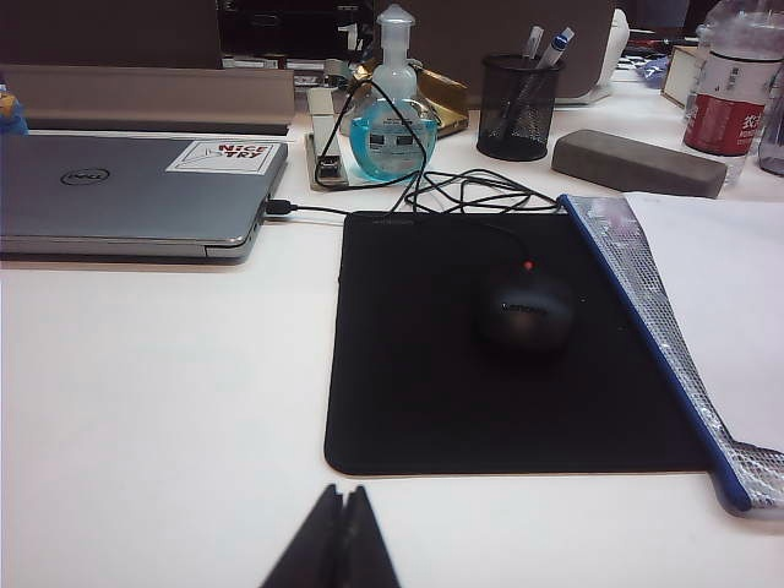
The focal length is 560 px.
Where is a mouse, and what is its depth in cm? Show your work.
Pixel: (523, 306)
Edge pixels: (473, 301), (574, 311)
Apparent size = sqrt((574 - 473)^2 + (311 - 301)^2) = 101 px
True size: about 6.2 cm
Depth = focal length * true size / apparent size = 560 * 6.2 / 101 = 34.4 cm
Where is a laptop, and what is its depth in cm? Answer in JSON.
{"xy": [93, 196], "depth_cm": 46.7}
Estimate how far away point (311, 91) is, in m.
0.633
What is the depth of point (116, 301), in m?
0.379
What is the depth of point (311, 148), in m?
0.629
